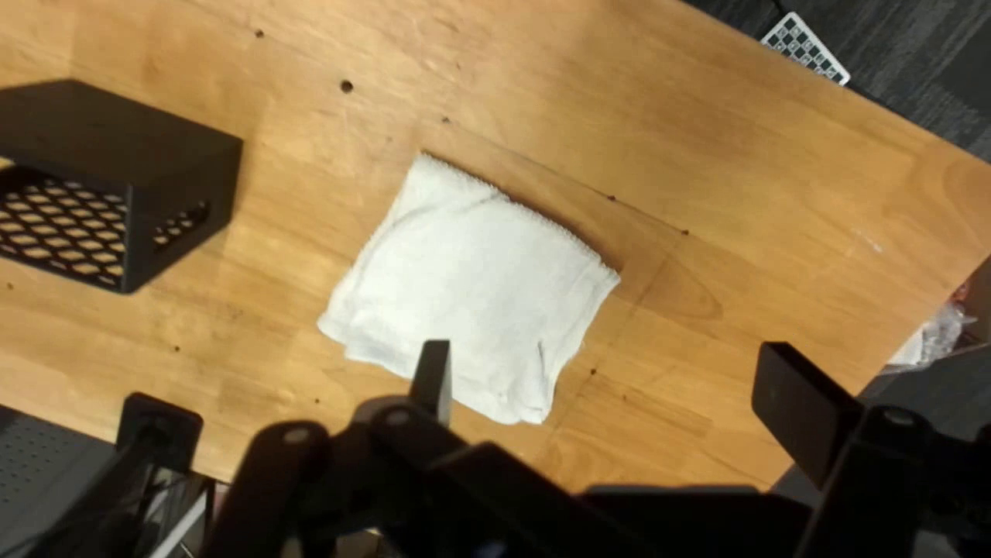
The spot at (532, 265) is 1.8 cm above the table.
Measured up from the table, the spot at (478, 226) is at 1.5 cm.
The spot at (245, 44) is 0.0 cm above the table.
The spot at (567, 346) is 1.5 cm above the table.
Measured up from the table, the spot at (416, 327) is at 1.6 cm.
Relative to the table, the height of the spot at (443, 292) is 1.5 cm.
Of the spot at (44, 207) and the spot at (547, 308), the spot at (547, 308) is lower.
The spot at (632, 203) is 0.0 cm above the table.
